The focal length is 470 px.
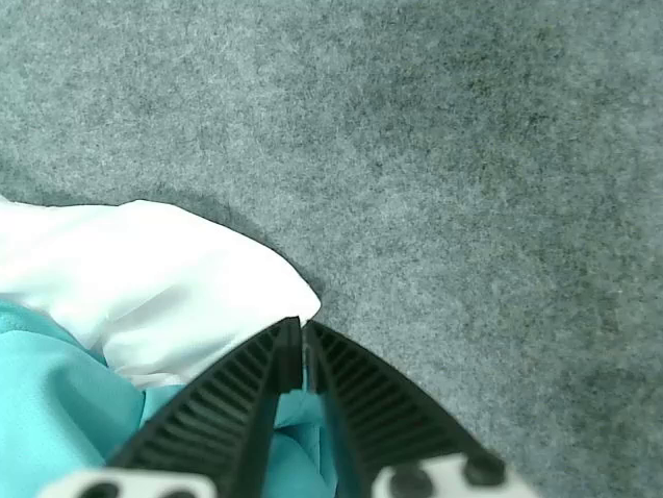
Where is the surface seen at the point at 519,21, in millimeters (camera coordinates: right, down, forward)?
(80, -97, 202)

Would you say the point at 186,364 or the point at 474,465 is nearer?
the point at 474,465

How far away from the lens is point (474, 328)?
223mm

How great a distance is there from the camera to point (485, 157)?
211 mm

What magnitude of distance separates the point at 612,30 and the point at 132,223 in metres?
0.226

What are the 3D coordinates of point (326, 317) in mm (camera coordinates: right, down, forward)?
(-3, 33, 228)

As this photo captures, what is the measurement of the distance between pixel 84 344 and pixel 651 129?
0.892 ft

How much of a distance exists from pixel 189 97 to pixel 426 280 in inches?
5.48

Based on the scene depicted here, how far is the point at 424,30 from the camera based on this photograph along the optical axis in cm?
20.5

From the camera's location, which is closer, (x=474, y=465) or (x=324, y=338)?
(x=474, y=465)

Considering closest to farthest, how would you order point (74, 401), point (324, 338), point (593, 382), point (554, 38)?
point (324, 338) → point (74, 401) → point (554, 38) → point (593, 382)

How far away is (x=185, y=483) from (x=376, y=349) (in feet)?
0.534

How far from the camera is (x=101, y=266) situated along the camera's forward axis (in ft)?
0.714

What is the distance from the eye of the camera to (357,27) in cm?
20.7

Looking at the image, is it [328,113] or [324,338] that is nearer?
[324,338]

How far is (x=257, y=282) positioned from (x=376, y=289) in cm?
5.6

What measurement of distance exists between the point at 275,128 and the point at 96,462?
0.490 ft

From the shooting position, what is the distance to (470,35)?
20.4 cm

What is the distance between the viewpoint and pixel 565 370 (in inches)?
8.78

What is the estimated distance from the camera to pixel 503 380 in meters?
0.226

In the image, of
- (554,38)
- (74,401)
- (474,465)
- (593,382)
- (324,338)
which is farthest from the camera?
(593,382)

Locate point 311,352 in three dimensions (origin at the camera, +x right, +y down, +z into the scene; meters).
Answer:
(-0.005, 0.027, 0.121)

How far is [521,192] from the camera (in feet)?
0.696
